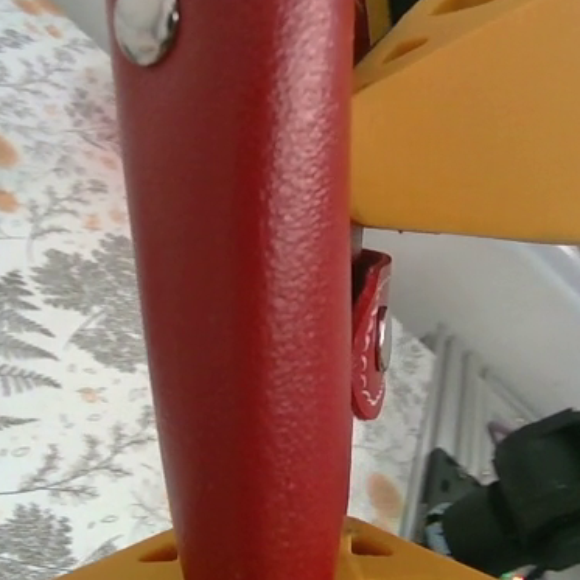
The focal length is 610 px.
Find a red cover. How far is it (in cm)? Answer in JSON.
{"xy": [237, 123], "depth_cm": 4.4}
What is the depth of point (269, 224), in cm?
4.6
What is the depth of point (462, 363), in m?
0.737
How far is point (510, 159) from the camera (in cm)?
7.6
